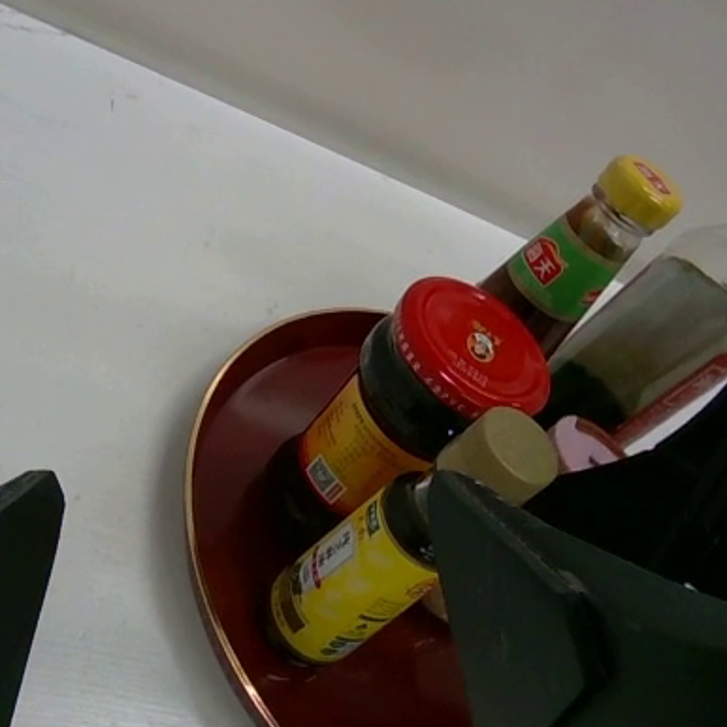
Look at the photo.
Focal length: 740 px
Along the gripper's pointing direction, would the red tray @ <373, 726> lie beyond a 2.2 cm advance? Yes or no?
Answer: no
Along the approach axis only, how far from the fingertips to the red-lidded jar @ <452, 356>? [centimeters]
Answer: 9.6 cm in the pointing direction.
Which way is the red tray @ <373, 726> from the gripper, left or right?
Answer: Right!
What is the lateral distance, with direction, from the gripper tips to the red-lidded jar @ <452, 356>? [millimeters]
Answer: For the red-lidded jar @ <452, 356>: 71 mm to the right.
